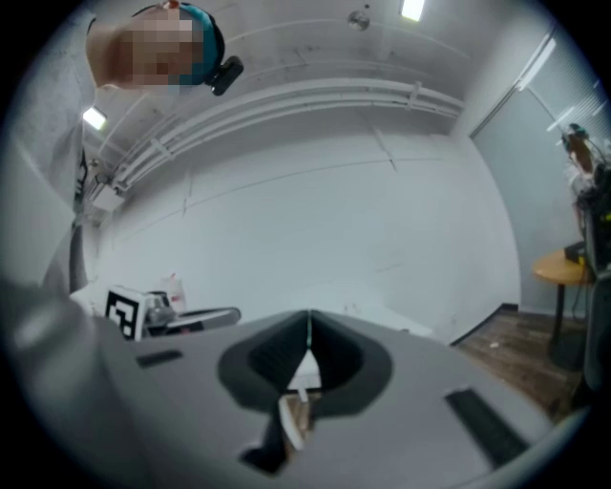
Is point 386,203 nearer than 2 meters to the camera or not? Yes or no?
yes

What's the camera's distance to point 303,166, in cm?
Approximately 139.3 centimeters.

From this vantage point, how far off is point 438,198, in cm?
Somewhere near 121.9 centimeters.

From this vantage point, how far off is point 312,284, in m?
1.168 meters from the camera.

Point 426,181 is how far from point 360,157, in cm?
They're about 78.9 centimeters apart.

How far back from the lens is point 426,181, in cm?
The camera is 126.4 centimeters from point 426,181.

